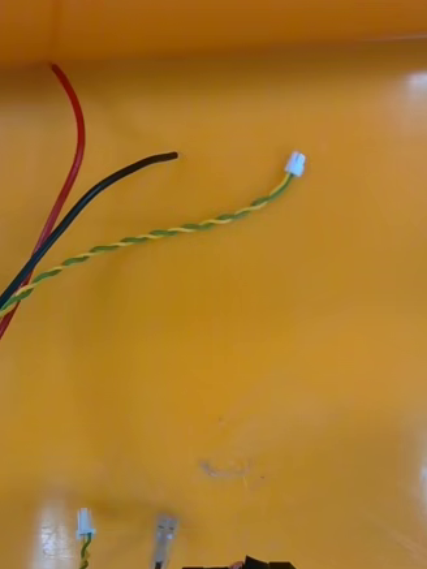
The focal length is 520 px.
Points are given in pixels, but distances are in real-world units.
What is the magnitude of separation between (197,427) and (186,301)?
0.138 ft

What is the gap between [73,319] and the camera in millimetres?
154

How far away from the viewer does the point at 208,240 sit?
0.15 meters

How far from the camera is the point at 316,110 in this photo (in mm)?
144

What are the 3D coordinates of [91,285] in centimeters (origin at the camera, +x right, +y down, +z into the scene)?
(-3.5, 0.1, 15.2)

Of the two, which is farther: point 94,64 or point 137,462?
point 137,462

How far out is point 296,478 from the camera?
16.9 cm

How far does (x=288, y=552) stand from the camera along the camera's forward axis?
17.5 cm

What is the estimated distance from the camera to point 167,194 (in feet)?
0.48

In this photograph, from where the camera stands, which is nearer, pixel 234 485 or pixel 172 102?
pixel 172 102

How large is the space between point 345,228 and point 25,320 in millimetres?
98

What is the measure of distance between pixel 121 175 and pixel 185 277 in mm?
33

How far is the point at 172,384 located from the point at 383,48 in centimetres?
11.3

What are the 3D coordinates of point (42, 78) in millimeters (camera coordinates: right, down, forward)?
(-44, -53, 140)

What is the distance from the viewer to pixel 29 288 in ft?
0.49

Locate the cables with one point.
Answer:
(16, 284)

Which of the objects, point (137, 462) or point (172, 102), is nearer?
point (172, 102)

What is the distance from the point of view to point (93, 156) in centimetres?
14.4
